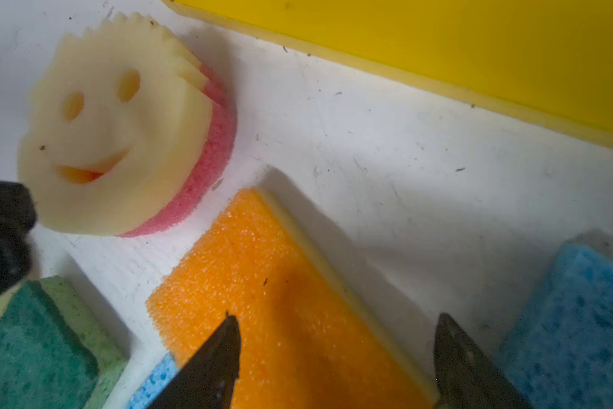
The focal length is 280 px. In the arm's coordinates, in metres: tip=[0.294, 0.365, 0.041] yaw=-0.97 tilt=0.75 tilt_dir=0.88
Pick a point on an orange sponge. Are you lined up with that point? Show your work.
Orange sponge: pixel (323, 367)
Spot straight below the gripper: (342, 319)
Error right in the image ≈ -0.007 m
Error up in the image ≈ -0.015 m
Image right, in the arm's axes = (cos(yaw), sin(yaw)) = (cos(-0.97), sin(-0.97)) = (0.565, -0.825)
Image up, in the arm's axes = (-sin(yaw), cos(yaw)) = (0.825, 0.565)
Move = error right · image right + error up · image up = -0.007 · (0.565, -0.825) + (-0.015) · (0.825, 0.565) = (-0.016, -0.003) m
Goal = tip + move = (0.294, 0.365) + (-0.016, -0.003) = (0.278, 0.362) m
Distance to move = √((-0.016)² + (-0.003)²) = 0.016 m
Lined up (within 0.02 m)? 0.016 < 0.02, so yes
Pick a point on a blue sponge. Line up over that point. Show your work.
Blue sponge: pixel (607, 355)
Spot straight below the gripper: (342, 319)
Error right in the image ≈ 0.085 m
Error up in the image ≈ -0.006 m
Image right, in the arm's axes = (cos(yaw), sin(yaw)) = (cos(-0.97), sin(-0.97)) = (0.565, -0.825)
Image up, in the arm's axes = (-sin(yaw), cos(yaw)) = (0.825, 0.565)
Move = error right · image right + error up · image up = 0.085 · (0.565, -0.825) + (-0.006) · (0.825, 0.565) = (0.043, -0.074) m
Goal = tip + move = (0.294, 0.365) + (0.043, -0.074) = (0.337, 0.291) m
Distance to move = √(0.043² + (-0.074)²) = 0.086 m
Lined up to begin with (within 0.02 m)? 0.086 ≥ 0.02, so no
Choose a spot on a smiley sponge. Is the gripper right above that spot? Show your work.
Smiley sponge: pixel (126, 145)
Spot straight below the gripper: (342, 319)
Error right in the image ≈ -0.093 m
Error up in the image ≈ 0.065 m
Image right, in the arm's axes = (cos(yaw), sin(yaw)) = (cos(-0.97), sin(-0.97)) = (0.565, -0.825)
Image up, in the arm's axes = (-sin(yaw), cos(yaw)) = (0.825, 0.565)
Move = error right · image right + error up · image up = -0.093 · (0.565, -0.825) + 0.065 · (0.825, 0.565) = (0.001, 0.113) m
Goal = tip + move = (0.294, 0.365) + (0.001, 0.113) = (0.295, 0.478) m
Distance to move = √(0.001² + 0.113²) = 0.113 m
Lined up (within 0.02 m)? 0.113 ≥ 0.02, so no
